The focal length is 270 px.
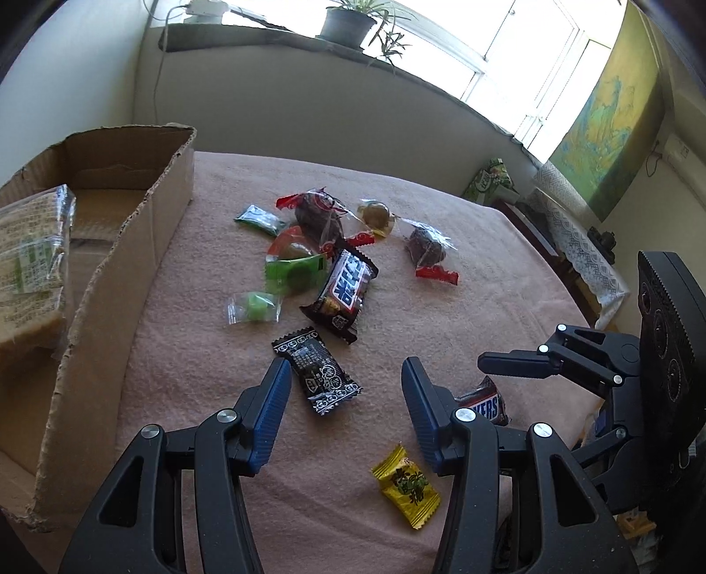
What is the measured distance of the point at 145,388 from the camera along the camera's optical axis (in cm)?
10.0

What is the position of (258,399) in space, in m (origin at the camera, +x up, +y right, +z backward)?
(-0.037, -0.031, -0.086)

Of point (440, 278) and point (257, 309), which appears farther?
point (440, 278)

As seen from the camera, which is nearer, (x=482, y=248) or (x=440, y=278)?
(x=440, y=278)

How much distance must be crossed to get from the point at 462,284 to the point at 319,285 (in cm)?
15.2

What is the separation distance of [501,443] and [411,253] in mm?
209

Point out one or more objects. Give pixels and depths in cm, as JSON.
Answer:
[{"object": "black candy packet", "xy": [318, 375], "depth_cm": 13.4}, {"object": "cardboard box", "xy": [132, 274], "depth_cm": 9.8}]

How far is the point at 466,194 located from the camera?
983 millimetres

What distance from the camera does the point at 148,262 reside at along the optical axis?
0.121 metres

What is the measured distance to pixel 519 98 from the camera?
1324mm

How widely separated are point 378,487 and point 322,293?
11.4 centimetres

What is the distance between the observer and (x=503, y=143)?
819 millimetres

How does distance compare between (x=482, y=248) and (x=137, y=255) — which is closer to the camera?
(x=137, y=255)

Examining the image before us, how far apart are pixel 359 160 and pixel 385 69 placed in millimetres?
297

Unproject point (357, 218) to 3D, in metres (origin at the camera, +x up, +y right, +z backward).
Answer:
(0.075, 0.010, -0.267)

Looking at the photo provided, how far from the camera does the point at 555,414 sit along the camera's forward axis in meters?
0.183

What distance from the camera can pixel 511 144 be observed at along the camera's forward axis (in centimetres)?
82.6

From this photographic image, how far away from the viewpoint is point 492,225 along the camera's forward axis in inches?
16.65
